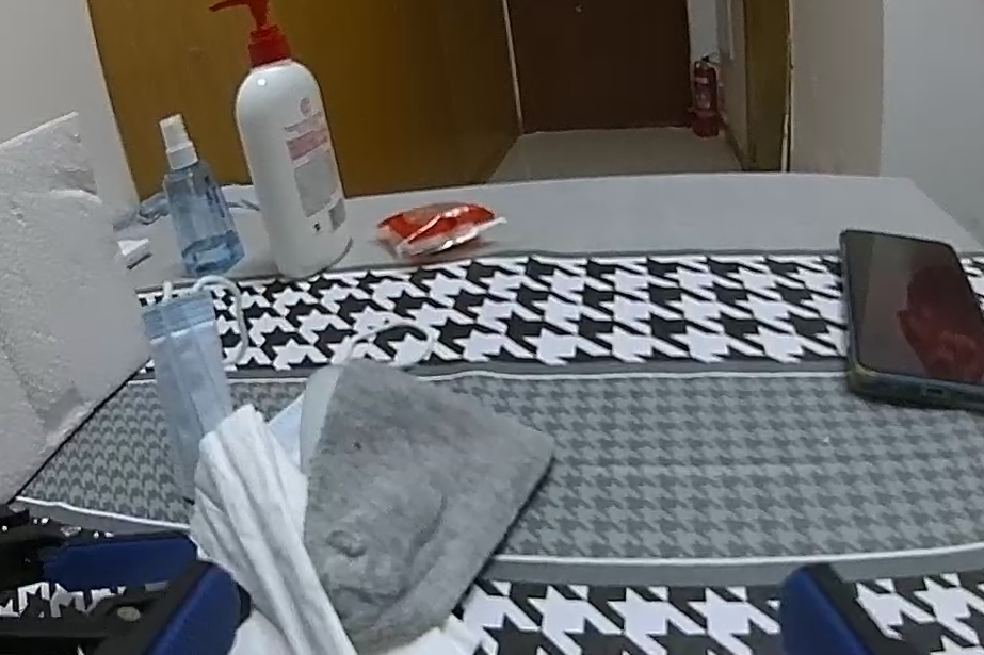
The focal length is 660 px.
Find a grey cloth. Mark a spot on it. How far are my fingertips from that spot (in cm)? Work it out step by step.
Where the fingertips would meet: at (512, 558), depth ≈ 12.9 cm
Grey cloth: at (419, 478), depth ≈ 20.9 cm
Ahead = object depth - fingertip depth = 20.9 - 12.9 = 8.0 cm
Right of the fingertips ≈ -2.9 cm
Down from the fingertips ≈ -0.4 cm
Total distance = √(ahead² + right² + down²) = √(8.0² + (-2.9)² + (-0.4)²) = 8.5 cm
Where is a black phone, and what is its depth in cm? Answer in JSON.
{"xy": [922, 343], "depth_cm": 25.2}
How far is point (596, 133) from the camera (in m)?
3.678
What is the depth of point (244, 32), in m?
1.296
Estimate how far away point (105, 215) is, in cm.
32.0
